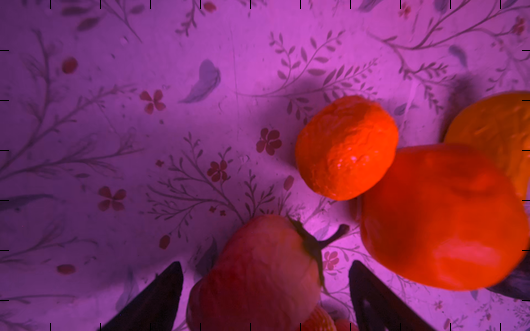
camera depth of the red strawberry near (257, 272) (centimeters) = 7.9
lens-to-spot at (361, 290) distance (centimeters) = 8.3
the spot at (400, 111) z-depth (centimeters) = 14.1
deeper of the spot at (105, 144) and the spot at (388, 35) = spot at (388, 35)
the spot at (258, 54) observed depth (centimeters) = 11.2
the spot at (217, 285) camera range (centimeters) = 8.2
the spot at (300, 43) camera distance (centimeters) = 11.7
